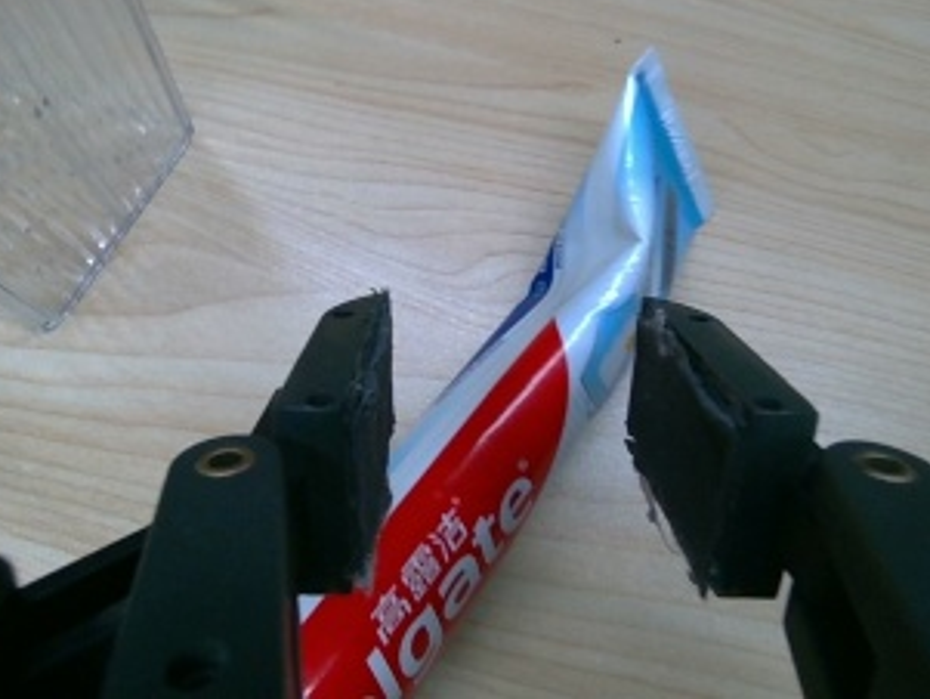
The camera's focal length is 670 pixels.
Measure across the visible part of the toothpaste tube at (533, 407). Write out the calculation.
True size ≈ 2.8 cm
Opposite edges: (466, 365), (574, 432)
Size in pixels = √((574 - 466)² + (432 - 365)²) = 127 px
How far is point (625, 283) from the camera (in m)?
0.14
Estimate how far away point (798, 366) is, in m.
0.18
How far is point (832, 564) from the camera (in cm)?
6.6
